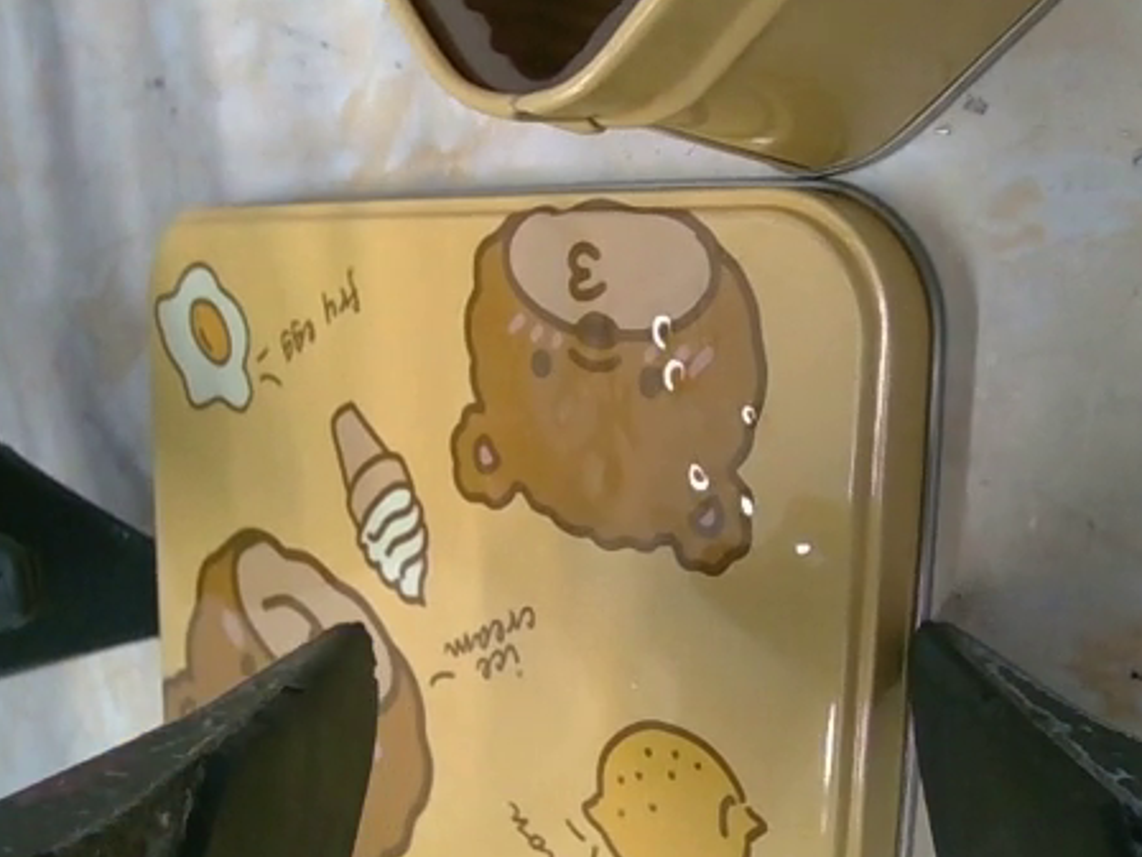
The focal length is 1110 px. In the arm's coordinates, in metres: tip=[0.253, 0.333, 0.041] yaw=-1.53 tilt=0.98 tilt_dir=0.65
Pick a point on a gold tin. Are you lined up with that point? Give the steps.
Gold tin: at (544, 417)
Spot straight below the gripper: (709, 633)
Offset right in the picture ~ -0.031 m
Offset up in the picture ~ 0.029 m
Picture right, in the arm's axes = (cos(yaw), sin(yaw)) = (cos(-1.53), sin(-1.53)) = (0.041, -0.999)
Picture up, in the arm's axes = (-sin(yaw), cos(yaw)) = (0.999, 0.041)
Move = offset right * picture right + offset up * picture up = -0.031 * (0.041, -0.999) + 0.029 * (0.999, 0.041) = (0.028, 0.032) m
Goal = tip + move = (0.253, 0.333) + (0.028, 0.032) = (0.281, 0.365) m
Distance to move = sqrt(0.028**2 + 0.032**2) = 0.043 m
Lined up (within 0.02 m)? 0.043 >= 0.02, so no
